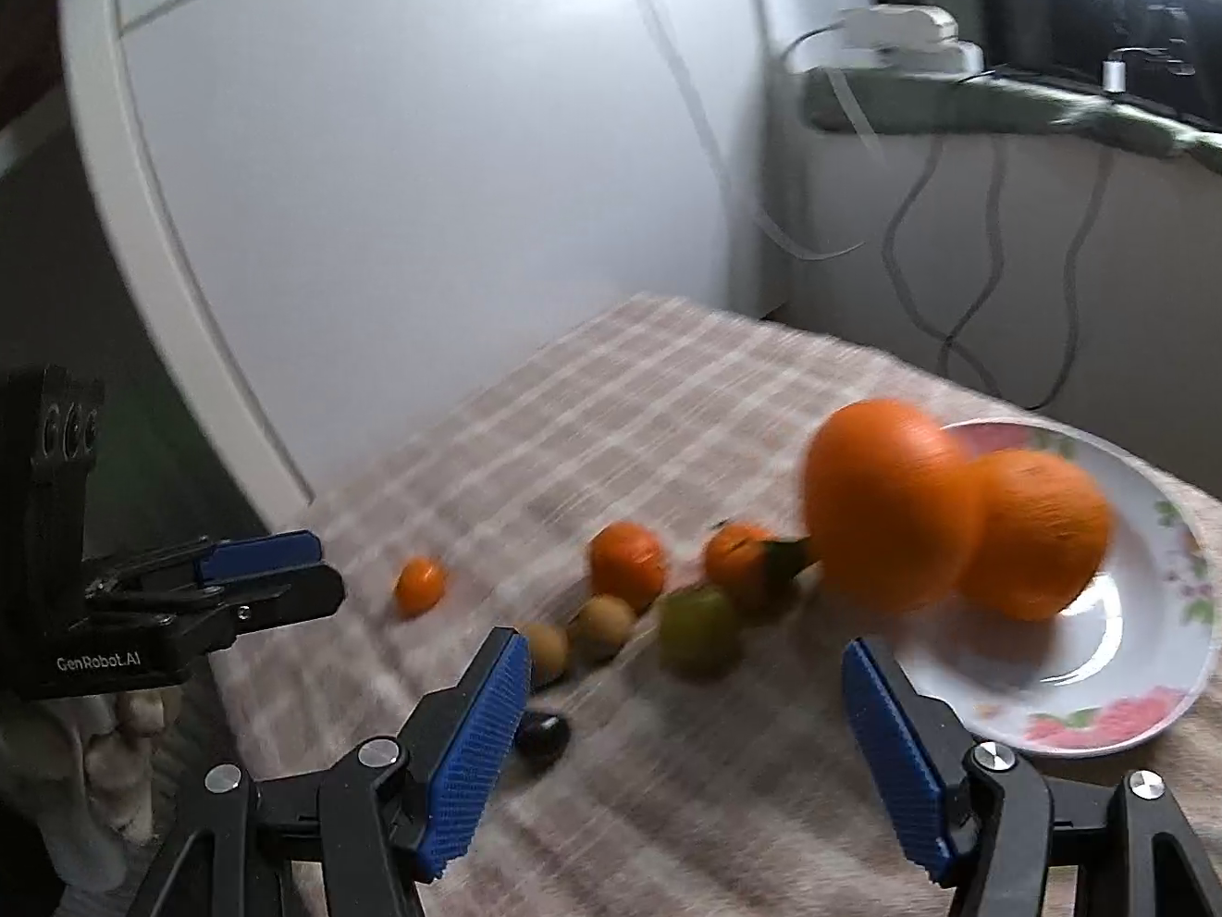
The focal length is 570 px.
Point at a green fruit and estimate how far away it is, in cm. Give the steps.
Pixel: (700, 638)
Edges: (659, 631), (740, 631)
Apparent size = 740 - 659 = 81 px
Physical size ≈ 3.2 cm
Distance = focal length × physical size / apparent size = 570 × 3.2 / 81 = 22.5 cm
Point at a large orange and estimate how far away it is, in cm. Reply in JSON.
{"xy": [890, 497], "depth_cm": 16.3}
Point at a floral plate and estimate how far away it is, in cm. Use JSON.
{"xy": [1105, 676], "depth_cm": 17.3}
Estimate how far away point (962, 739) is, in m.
0.079
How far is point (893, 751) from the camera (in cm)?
8.4
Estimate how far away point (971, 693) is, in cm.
17.6
